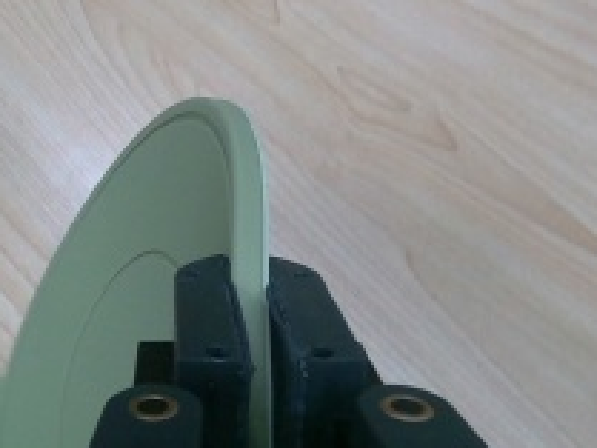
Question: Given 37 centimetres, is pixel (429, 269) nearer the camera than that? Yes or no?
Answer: Yes.

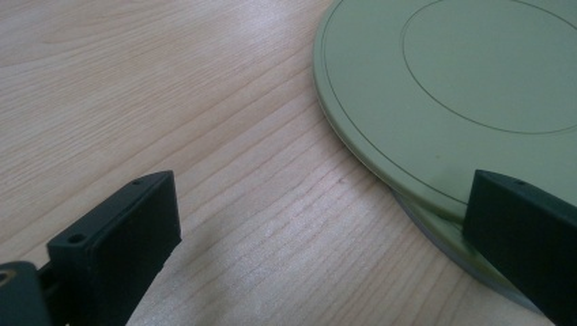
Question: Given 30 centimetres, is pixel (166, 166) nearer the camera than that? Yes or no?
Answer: Yes.

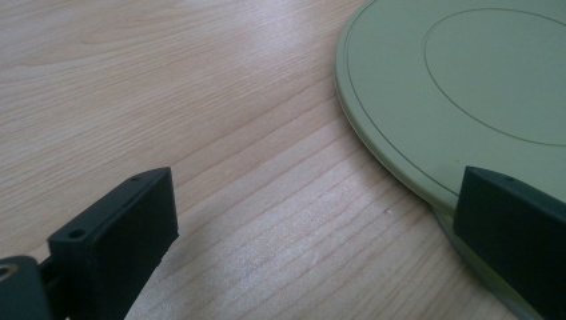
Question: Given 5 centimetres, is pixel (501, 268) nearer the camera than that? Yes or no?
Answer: No.

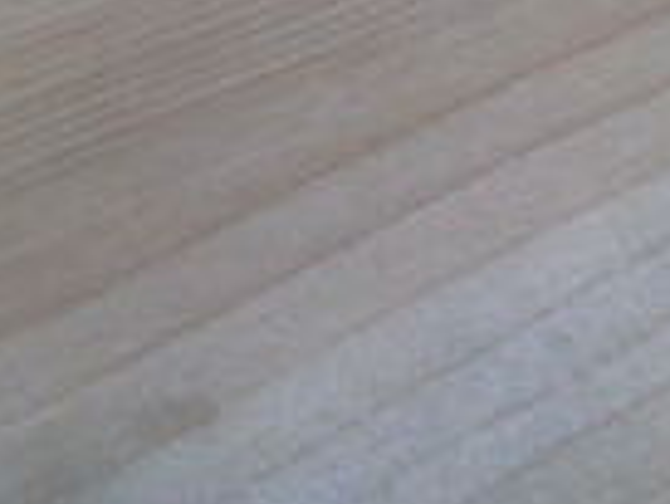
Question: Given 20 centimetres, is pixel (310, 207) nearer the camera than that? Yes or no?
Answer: Yes.

